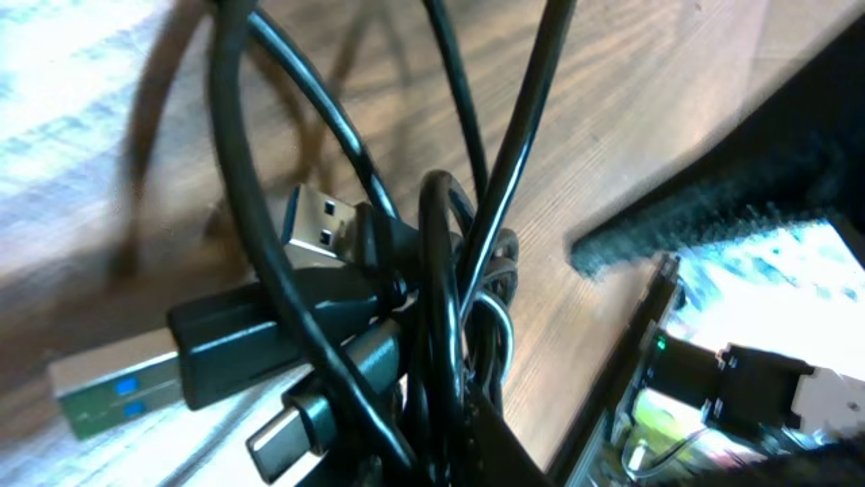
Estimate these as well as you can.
(1) L/R offset to the small connector at 115,380 from the tips? Tell me briefly.
Solution: Maybe 4.3 centimetres to the left.
(2) On the wrist camera, does the arm need to shift up or down to be pointed dead at the small connector at 115,380? Tell me briefly.
Solution: Up.
(3) From the camera, how far is the small connector at 115,380? Tell me briefly.
Solution: Somewhere near 6.0 centimetres.
